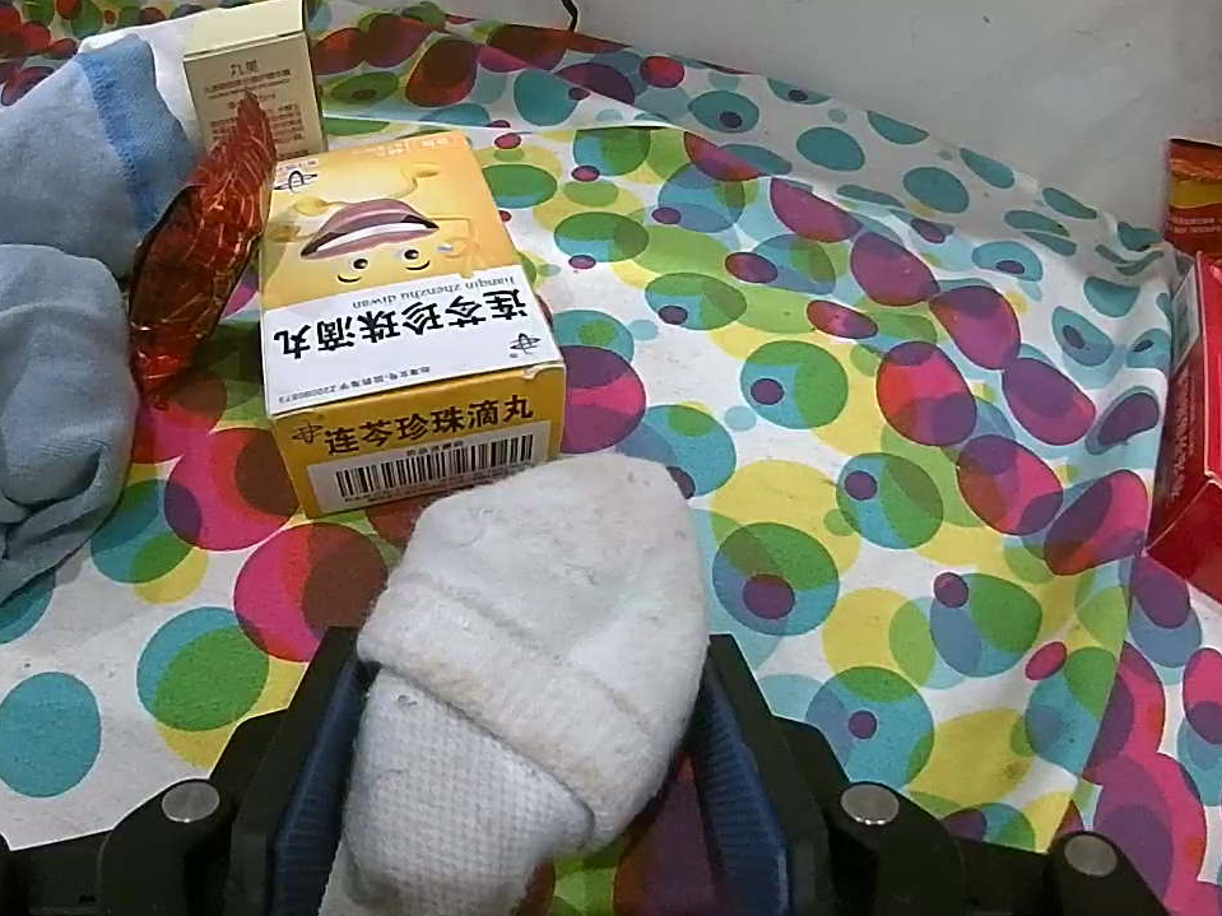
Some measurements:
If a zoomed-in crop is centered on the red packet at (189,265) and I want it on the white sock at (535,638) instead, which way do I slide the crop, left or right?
right
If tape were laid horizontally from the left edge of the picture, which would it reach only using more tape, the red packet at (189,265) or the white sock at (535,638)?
the white sock
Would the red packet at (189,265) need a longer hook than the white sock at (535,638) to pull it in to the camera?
yes
